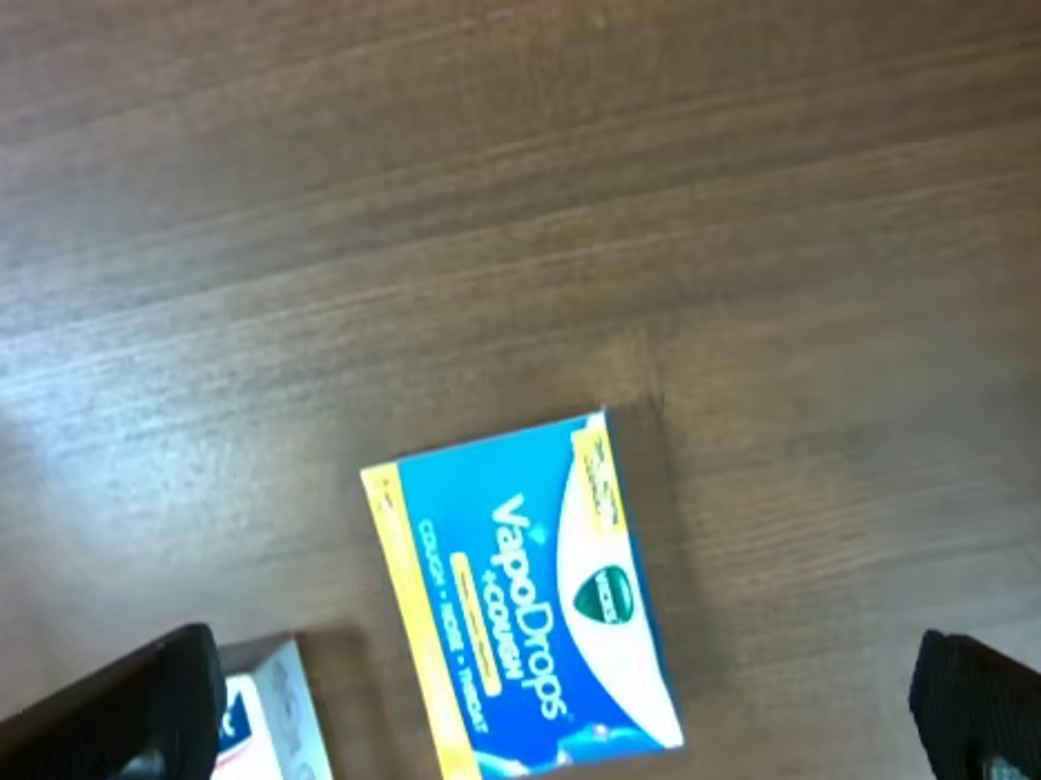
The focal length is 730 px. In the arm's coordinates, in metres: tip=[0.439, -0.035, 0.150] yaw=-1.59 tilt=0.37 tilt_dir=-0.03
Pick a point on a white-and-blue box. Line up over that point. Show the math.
White-and-blue box: pixel (500, 520)
Spot straight below the gripper: (586, 486)
Gap right in the image: about -0.027 m
Gap up in the image: about -0.011 m
Image right, in the arm's axes = (cos(yaw), sin(yaw)) = (cos(-1.59), sin(-1.59)) = (-0.019, -1.000)
Image up, in the arm's axes = (-sin(yaw), cos(yaw)) = (1.000, -0.019)
Move = gap right * image right + gap up * image up = -0.027 * (-0.019, -1.000) + (-0.011) * (1.000, -0.019) = (-0.010, 0.027) m
Goal = tip + move = (0.439, -0.035) + (-0.010, 0.027) = (0.429, -0.008) m
Distance to move = sqrt((-0.010)^2 + 0.027^2) = 0.029 m
Already lined up (within 0.02 m)? 0.029 >= 0.02, so no
